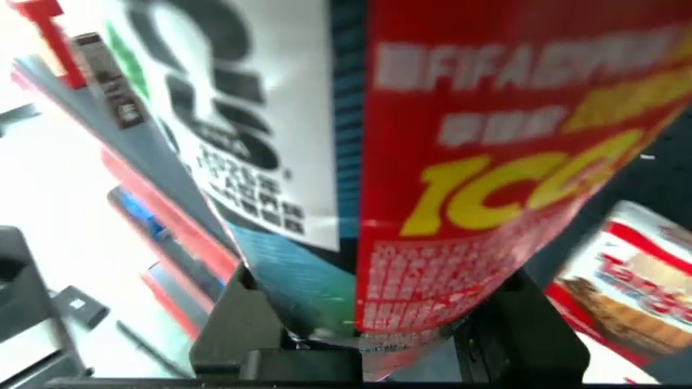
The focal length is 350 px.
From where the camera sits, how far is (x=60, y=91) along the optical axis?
568 millimetres

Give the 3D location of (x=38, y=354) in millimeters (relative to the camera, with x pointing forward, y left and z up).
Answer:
(356, 312, -163)

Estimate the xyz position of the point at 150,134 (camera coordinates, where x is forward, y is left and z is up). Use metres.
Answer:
(0.496, 0.274, 0.086)

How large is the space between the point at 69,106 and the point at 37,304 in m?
0.310

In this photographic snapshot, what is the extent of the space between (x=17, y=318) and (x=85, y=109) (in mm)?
310

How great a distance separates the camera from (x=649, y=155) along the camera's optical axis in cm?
27.8

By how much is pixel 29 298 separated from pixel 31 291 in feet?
0.040

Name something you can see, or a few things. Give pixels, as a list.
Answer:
- can (433, 162)

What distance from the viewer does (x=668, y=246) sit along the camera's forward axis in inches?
8.30

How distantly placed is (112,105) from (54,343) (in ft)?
0.940

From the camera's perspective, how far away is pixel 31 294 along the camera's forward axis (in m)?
0.409

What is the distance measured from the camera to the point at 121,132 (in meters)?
0.499

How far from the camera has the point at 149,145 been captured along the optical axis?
0.482 m

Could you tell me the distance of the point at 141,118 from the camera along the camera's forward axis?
487mm

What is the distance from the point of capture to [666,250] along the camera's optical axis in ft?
0.691
